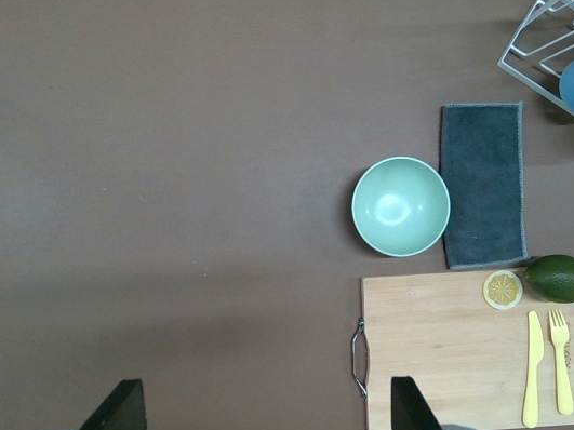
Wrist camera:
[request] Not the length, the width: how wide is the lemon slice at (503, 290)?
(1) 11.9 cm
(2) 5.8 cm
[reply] 2
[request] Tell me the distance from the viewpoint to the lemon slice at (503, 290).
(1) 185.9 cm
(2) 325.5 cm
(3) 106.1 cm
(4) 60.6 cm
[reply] 4
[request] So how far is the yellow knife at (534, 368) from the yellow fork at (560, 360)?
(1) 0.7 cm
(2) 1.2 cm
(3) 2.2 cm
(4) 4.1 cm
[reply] 4
